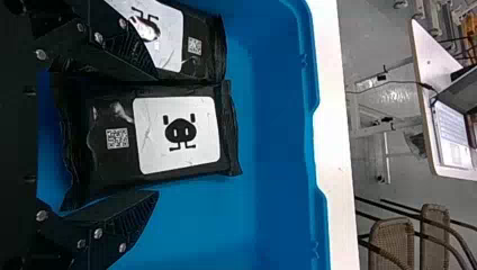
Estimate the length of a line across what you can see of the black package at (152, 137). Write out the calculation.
Physical size ≈ 13.4 cm
Opposite edges: (64, 143), (237, 133)
Apparent size = √((237 - 64)² + (143 - 133)²) = 173 px
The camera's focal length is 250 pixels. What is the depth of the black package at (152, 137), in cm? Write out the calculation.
Depth = focal length · physical size / apparent size = 250 · 13.4 / 173 = 19.4 cm
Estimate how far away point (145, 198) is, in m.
0.15
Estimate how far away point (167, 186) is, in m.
0.21
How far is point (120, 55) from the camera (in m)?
0.13
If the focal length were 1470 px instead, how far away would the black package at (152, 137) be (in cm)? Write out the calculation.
Depth = focal length · physical size / apparent size = 1470 · 13.4 / 173 = 113.9 cm
